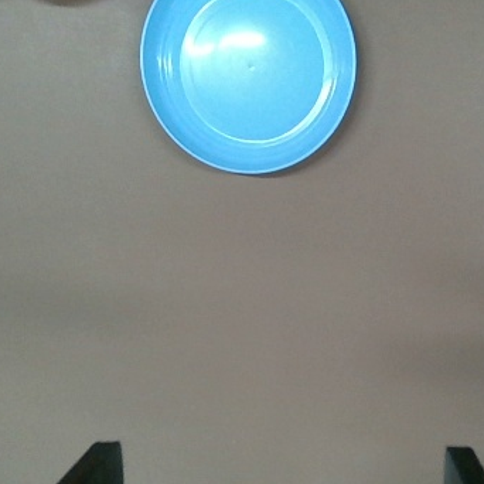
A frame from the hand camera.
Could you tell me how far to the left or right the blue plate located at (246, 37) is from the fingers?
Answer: 5.9 centimeters to the left
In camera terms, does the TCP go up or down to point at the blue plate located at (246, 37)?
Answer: Up
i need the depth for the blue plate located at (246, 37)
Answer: 51.2 centimeters
